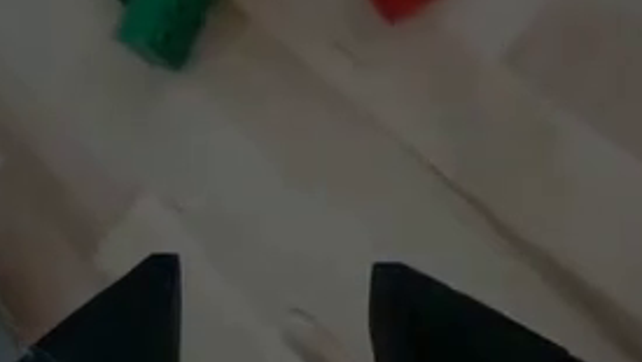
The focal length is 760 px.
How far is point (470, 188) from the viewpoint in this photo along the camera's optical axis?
0.30 m

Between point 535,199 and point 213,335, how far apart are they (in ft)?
0.46

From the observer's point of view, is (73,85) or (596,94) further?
(73,85)

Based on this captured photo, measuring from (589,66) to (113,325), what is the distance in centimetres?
25.9

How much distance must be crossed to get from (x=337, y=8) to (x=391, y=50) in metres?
0.03

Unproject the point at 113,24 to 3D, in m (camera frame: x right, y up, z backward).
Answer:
(-0.108, 0.081, -0.379)

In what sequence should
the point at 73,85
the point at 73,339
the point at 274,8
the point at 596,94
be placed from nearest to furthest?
the point at 73,339 < the point at 596,94 < the point at 274,8 < the point at 73,85

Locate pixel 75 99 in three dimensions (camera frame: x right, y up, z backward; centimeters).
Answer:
(-12.6, 4.2, -37.6)

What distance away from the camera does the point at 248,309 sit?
1.049 feet

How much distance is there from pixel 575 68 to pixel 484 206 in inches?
2.46

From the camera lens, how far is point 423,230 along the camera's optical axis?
12.01 inches

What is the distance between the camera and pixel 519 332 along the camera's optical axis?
0.09 m

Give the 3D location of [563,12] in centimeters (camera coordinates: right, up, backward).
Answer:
(9.3, 6.6, -30.8)

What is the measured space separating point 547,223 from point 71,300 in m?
0.21

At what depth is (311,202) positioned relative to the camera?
1.058 feet

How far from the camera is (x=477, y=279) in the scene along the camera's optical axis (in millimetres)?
295

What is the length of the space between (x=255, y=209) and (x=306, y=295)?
0.04 meters

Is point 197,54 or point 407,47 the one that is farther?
point 197,54

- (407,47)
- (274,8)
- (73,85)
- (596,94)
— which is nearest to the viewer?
(596,94)

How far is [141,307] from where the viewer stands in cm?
8.4

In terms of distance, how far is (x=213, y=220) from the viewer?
33.5 cm

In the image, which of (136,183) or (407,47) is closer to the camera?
(407,47)

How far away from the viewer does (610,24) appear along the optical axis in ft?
0.99
